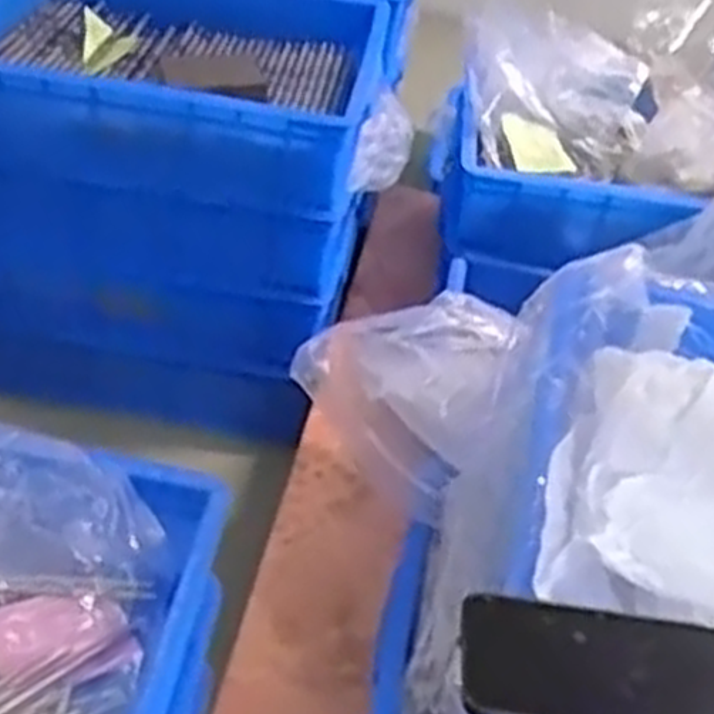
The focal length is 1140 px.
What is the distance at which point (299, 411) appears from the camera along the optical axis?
123.3 cm

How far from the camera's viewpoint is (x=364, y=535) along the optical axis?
1.063 m

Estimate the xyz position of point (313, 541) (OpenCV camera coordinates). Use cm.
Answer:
(-4.0, 16.4, 104.6)

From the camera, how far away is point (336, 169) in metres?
1.036

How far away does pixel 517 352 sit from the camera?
0.891 meters

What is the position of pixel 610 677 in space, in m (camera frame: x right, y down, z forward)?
(0.134, 0.169, 0.629)

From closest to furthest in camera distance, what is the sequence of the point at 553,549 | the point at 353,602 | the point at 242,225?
1. the point at 553,549
2. the point at 353,602
3. the point at 242,225

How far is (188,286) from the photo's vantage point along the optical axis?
114.7cm

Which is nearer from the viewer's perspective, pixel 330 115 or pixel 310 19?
pixel 330 115

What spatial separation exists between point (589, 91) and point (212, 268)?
44.6 centimetres

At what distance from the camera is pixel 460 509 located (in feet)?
2.674

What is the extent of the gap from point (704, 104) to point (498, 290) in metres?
0.291

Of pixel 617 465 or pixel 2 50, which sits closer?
pixel 617 465

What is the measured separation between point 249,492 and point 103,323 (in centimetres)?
24.6

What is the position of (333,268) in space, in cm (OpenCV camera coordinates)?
(-2.4, -9.0, 114.4)

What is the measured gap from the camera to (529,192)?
3.823ft

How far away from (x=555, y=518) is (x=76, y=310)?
0.642 meters

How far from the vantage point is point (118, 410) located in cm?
125.0

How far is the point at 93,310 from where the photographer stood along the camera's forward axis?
1176 millimetres

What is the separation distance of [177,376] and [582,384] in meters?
0.538

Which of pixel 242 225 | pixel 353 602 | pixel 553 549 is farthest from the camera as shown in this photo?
pixel 242 225

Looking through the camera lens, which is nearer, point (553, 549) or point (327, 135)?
point (553, 549)

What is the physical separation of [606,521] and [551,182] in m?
0.541
